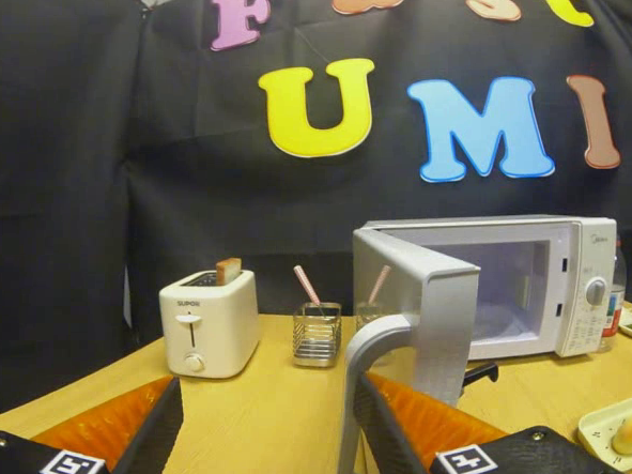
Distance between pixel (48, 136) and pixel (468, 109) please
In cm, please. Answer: 104.1 centimetres or so.
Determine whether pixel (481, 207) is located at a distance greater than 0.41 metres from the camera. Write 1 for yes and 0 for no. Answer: 1
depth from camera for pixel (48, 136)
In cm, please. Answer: The camera is 64.5 centimetres from pixel (48, 136).
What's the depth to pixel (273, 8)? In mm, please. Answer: Close to 854 millimetres.
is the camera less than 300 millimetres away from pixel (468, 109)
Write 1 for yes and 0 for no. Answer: 0
